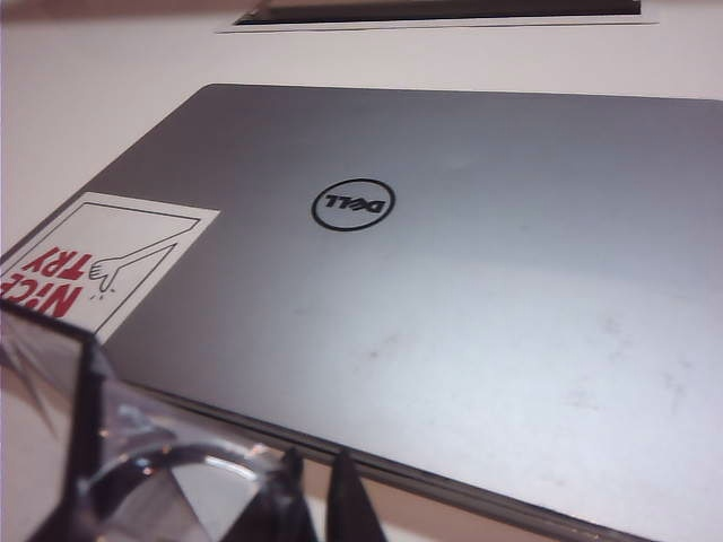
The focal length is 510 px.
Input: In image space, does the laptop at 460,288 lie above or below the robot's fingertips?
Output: In the frame, the laptop at 460,288 is above the robot's fingertips.
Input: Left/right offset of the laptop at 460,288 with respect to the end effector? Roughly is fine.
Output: That's 4 centimetres to the right.
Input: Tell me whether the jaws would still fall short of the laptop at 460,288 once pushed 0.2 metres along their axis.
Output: no
